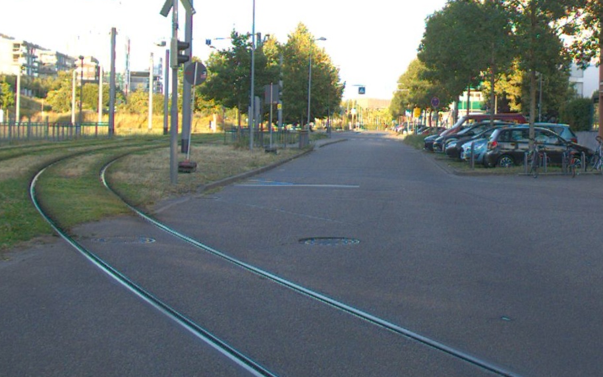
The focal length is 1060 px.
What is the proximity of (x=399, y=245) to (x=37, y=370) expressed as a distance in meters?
7.06

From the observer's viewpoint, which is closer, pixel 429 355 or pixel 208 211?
pixel 429 355

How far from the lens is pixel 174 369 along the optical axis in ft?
21.8

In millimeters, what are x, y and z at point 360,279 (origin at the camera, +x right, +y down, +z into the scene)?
(567, 844, 10365)

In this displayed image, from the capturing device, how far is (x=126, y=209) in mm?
16968

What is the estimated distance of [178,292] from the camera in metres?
9.47

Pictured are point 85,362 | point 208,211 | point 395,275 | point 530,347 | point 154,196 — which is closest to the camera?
point 85,362

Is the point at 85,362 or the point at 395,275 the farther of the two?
the point at 395,275

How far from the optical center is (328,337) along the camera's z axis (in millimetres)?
7654

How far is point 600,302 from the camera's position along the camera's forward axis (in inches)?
374

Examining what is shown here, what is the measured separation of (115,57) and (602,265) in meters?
56.4

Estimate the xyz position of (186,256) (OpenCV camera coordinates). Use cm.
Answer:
(-124, 70, 1192)

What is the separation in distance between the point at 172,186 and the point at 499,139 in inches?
674

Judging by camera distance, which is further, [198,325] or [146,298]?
[146,298]

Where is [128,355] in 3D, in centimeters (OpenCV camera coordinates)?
(-108, 100, 697)

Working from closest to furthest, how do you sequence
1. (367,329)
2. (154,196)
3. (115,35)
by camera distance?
(367,329), (154,196), (115,35)

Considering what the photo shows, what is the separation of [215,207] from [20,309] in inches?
365

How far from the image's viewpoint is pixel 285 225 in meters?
15.3

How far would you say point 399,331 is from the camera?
7.91m

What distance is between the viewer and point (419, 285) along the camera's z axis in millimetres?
10185

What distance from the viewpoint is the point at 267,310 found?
28.6 ft

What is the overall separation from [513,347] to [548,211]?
453 inches

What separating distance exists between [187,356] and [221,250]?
5.59 m
